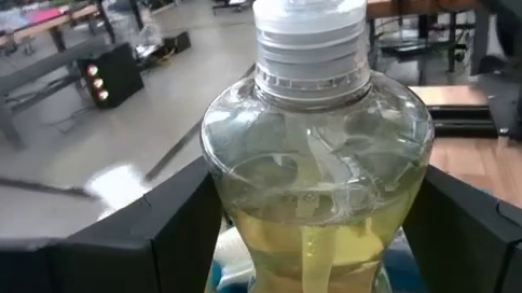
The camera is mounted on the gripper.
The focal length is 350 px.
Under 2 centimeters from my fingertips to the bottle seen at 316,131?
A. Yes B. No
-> B
